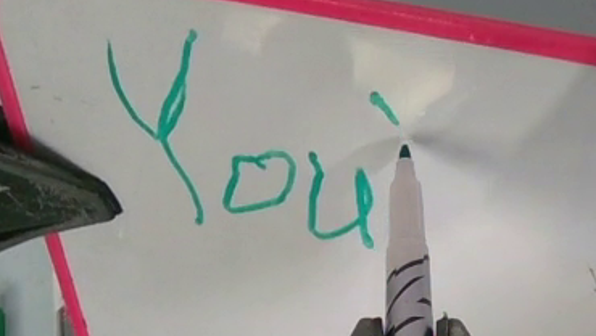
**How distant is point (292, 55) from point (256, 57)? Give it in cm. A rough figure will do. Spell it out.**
one centimetre

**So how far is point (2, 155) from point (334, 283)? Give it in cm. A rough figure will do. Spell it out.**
eleven centimetres

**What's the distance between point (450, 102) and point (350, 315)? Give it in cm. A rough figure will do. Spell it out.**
nine centimetres

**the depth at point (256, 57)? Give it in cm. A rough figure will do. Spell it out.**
twenty centimetres

